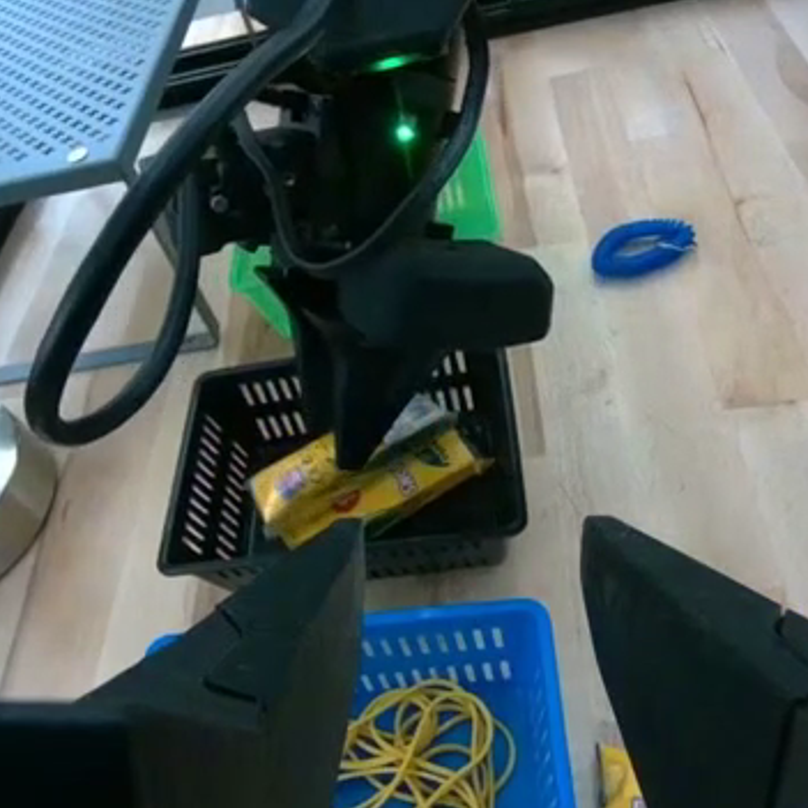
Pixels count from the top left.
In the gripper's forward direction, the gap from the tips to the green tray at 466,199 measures 15.3 inches.
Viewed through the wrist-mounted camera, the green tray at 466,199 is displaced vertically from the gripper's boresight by 0.9 inches up.
